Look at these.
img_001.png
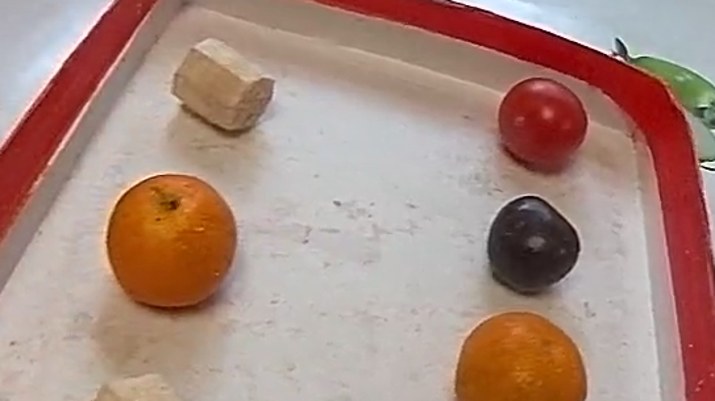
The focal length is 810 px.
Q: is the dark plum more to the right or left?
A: right
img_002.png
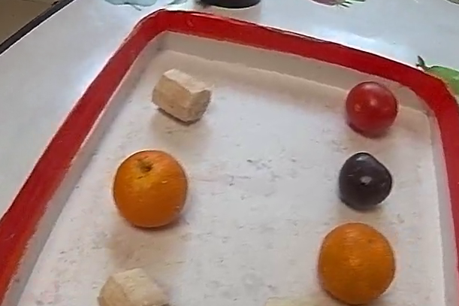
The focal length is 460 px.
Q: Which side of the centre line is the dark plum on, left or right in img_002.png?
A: right
